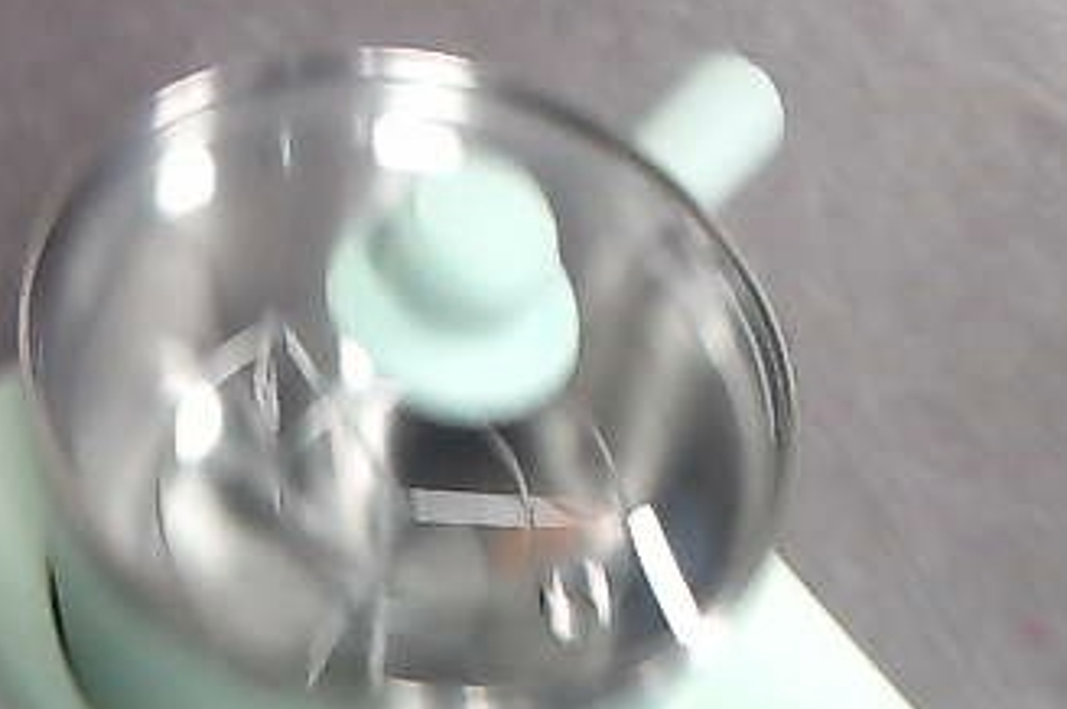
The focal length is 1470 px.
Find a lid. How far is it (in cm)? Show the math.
Pixel: (408, 382)
Opposite edges: (24, 317), (786, 456)
Span in pixels = sqrt((786 - 24)**2 + (456 - 317)**2) = 775 px
True span ~ 15.5 cm
Depth = focal length * true span / span in pixels = 1470 * 15.5 / 775 = 29.4 cm
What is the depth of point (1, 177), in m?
0.464
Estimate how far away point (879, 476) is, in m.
0.511
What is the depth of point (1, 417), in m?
0.362
